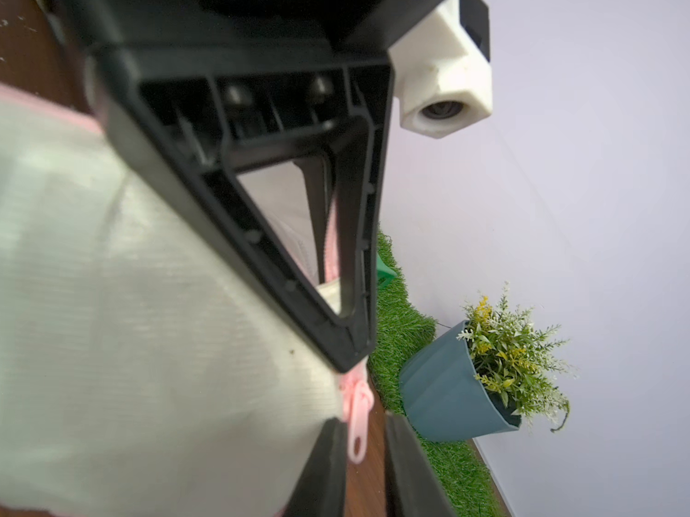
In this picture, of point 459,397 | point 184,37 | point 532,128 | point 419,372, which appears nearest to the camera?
point 184,37

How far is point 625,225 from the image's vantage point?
43.1 centimetres

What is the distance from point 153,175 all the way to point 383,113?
6.4 cm

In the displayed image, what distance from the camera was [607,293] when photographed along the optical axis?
44.3 centimetres

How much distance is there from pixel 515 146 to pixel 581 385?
0.370m

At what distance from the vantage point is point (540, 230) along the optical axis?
1.612 ft

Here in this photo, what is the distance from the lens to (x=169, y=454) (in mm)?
85

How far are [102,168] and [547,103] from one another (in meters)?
0.604

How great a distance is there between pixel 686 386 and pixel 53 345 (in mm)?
631

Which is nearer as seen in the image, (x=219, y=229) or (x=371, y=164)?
(x=219, y=229)

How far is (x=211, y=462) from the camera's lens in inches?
3.53

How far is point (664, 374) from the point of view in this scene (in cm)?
40.8

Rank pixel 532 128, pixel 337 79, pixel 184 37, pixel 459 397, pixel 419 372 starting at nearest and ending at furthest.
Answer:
pixel 184 37 < pixel 337 79 < pixel 459 397 < pixel 419 372 < pixel 532 128

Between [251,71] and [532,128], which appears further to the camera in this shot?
[532,128]

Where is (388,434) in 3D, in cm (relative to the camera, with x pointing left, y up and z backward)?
(-1.2, -4.5, -8.4)

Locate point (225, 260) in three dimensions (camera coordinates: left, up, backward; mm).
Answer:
(28, 0, -74)

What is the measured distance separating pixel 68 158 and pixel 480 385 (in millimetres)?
384

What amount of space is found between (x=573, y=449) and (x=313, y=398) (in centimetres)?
57.0

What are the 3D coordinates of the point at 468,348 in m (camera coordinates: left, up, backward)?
(-0.157, -0.107, -0.385)

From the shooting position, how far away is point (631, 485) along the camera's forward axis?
425 millimetres

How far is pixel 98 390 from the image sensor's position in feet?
0.247

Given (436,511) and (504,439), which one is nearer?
(436,511)

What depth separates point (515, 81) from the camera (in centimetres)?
51.3
